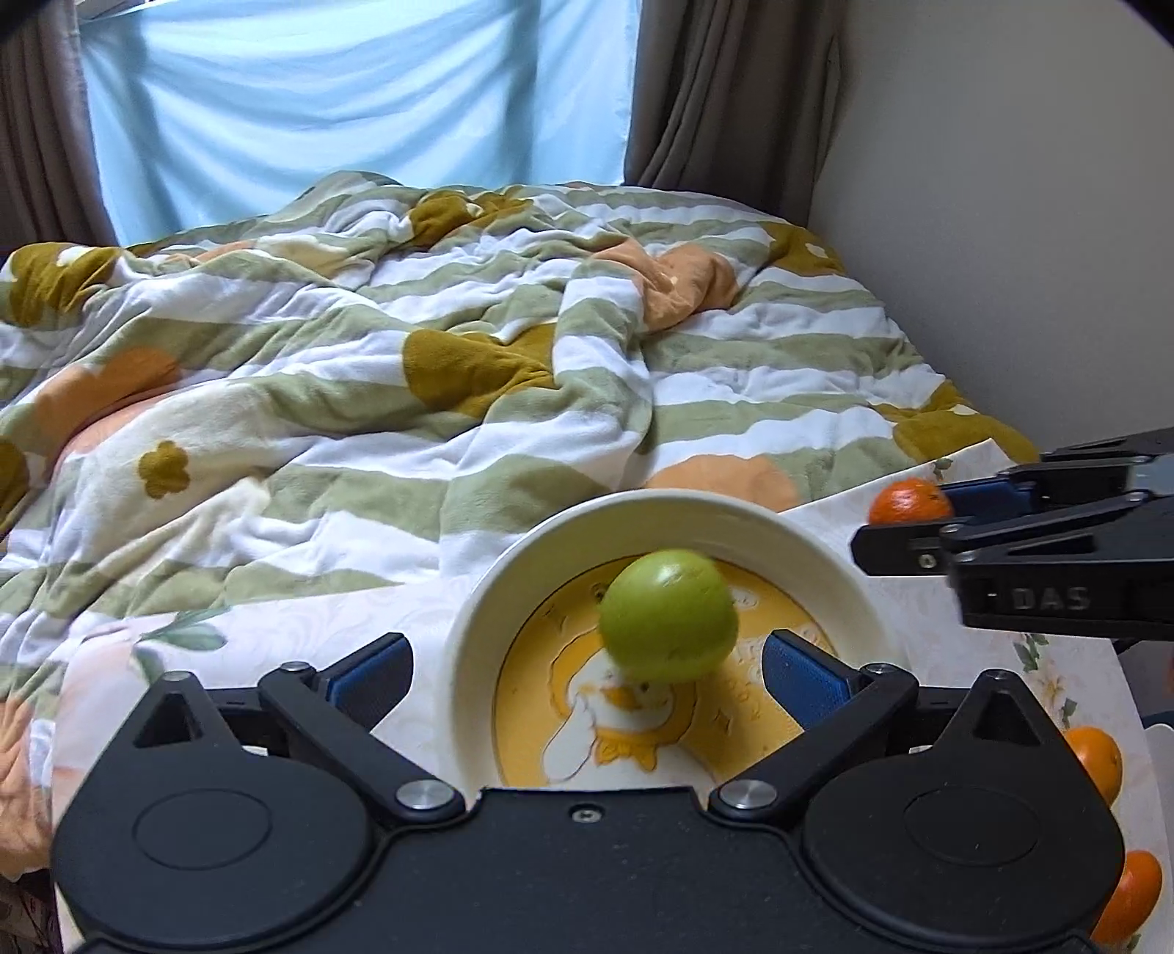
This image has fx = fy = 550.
Should I advise someone starting from the green apple to search to the left in the image for the orange seen at 907,501? no
If the arm picks up the orange seen at 907,501 and sets it down on the green apple, is its sideways motion in the image rightward? no
